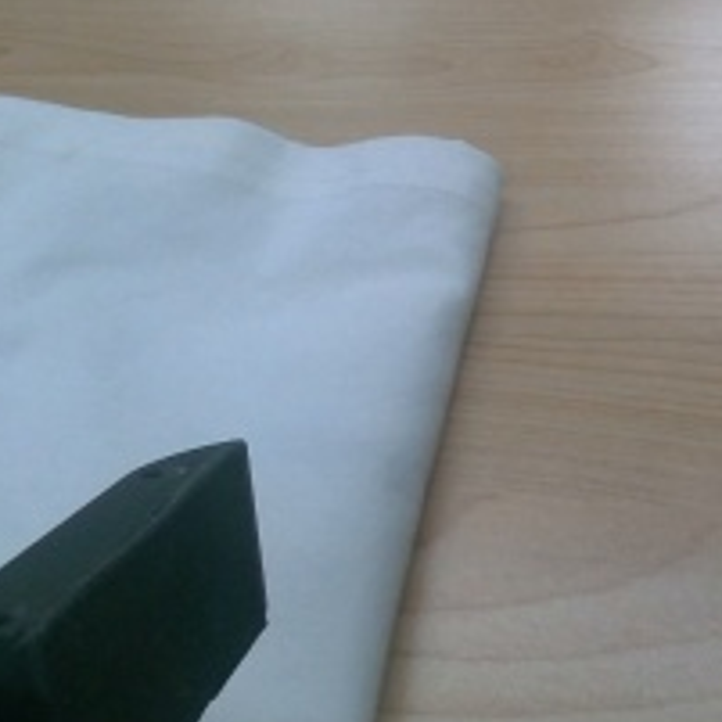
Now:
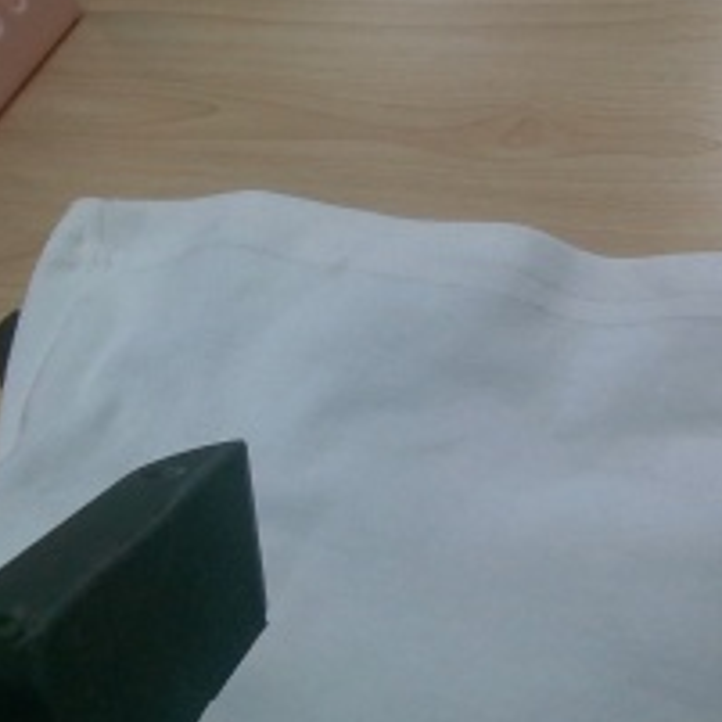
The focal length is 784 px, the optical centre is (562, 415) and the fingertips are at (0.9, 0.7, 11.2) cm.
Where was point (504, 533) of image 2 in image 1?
[190, 356]
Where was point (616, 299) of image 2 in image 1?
[317, 180]
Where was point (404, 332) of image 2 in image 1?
[121, 205]
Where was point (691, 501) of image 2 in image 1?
[352, 324]
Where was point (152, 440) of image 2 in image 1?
out of view
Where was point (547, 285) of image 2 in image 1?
[255, 168]
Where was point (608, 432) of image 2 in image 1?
[295, 280]
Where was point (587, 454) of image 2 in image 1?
[274, 296]
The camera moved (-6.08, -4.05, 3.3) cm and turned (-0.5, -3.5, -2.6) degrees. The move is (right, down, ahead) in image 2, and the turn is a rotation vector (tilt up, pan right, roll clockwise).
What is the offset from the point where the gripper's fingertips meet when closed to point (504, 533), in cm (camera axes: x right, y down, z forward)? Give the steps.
Same point in image 1: (190, 356)
Lens distortion: small
Without the rotation = (190, 356) rotated by (0.5, 3.5, 2.6) degrees = (250, 335)
Disparity in x = 250 − 504 = -254 px
Pixels from centre = 250 − 562 = -312 px
Depth = (focal length × move right − pixels from centre × move ahead) / disparity = (784 × (-6.08) − (-312) × 3.3) / (-254) = (-4766.72 − (-1029.6)) / (-254) = -3737.12 / (-254) = 14.7 cm
Right of the camera = (x − centre x) × depth / focal length = (504 − 562) × 14.7 / 784 = -1.1 cm
Down from the camera = (y − centre y) × depth / focal length = (533 − 415) × 14.7 / 784 = 2.2 cm
From the fingertips = (right, down, depth) − fingertips = (-1.1, 2.2, 14.7) − (0.9, 0.7, 11.2) = (-2.0, 1.5, 3.5) cm
Between the fingers? no
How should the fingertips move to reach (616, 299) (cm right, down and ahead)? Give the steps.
Same point in image 1: (317, 180)
Lens distortion: small
Without the rotation = (317, 180) rotated by (0.5, 3.5, 2.6) degrees = (379, 167)
Disparity in x = 379 − 616 = -237 px
Pixels from centre = 379 − 562 = -183 px
Depth = (focal length × move right − pixels from centre × move ahead) / disparity = (784 × (-6.08) − (-183) × 3.3) / (-237) = (-4766.72 − (-603.9)) / (-237) = -4162.82 / (-237) = 17.6 cm
Right of the camera = (x − centre x) × depth / focal length = (616 − 562) × 17.6 / 784 = 1.2 cm
Down from the camera = (y − centre y) × depth / focal length = (299 − 415) × 17.6 / 784 = -2.6 cm
From the fingertips = (right, down, depth) − fingertips = (1.2, -2.6, 17.6) − (0.9, 0.7, 11.2) = (0.3, -3.3, 6.4) cm
Between the fingers? no
